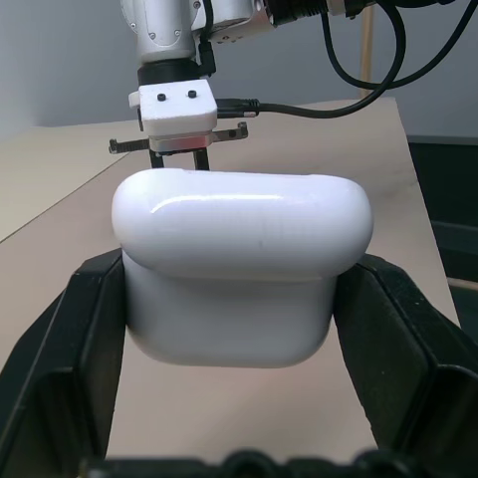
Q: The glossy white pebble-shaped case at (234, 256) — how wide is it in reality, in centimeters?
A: I'd say 4.3 centimeters.
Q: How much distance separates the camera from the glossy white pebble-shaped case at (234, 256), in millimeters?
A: Approximately 71 millimeters.
